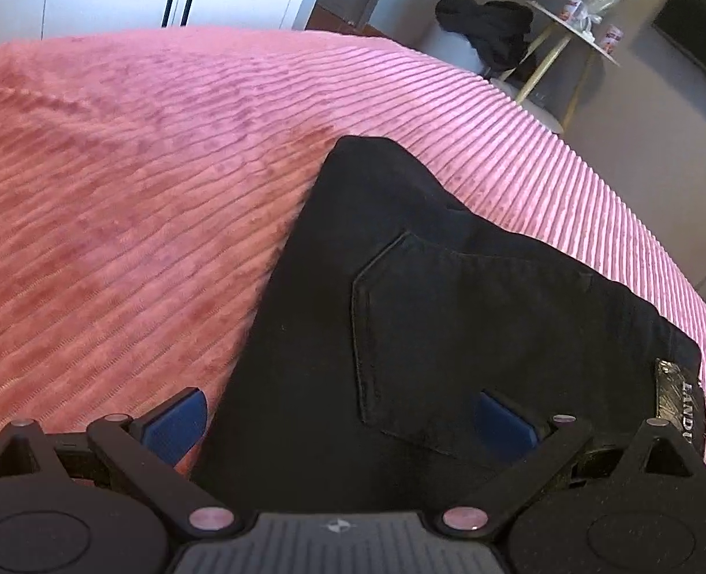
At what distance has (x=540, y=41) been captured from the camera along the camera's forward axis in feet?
5.423

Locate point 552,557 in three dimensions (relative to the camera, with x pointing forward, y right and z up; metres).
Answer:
(0.050, 0.029, -0.039)

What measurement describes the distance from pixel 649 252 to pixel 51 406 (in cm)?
71.1

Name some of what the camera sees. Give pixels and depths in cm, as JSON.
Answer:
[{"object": "pink ribbed bedspread", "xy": [74, 218], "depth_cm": 21.1}]

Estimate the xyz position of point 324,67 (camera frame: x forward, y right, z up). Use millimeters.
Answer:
(465, -31, 255)

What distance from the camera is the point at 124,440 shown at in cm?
8.3

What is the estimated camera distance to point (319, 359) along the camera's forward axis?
19.5 centimetres

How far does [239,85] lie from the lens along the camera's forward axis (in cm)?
36.1

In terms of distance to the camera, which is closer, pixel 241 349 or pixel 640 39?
pixel 241 349

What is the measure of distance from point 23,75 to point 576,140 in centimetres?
219.6

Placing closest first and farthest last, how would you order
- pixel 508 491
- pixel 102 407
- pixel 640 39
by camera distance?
pixel 508 491 < pixel 102 407 < pixel 640 39

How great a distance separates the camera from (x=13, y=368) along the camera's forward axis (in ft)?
0.496

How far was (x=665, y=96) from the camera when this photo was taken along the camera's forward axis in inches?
58.75

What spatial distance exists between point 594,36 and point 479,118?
1522mm

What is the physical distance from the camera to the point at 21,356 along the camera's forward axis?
0.513 ft

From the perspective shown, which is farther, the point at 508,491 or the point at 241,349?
the point at 241,349

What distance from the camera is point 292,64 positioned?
0.436m

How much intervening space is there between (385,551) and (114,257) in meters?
0.211
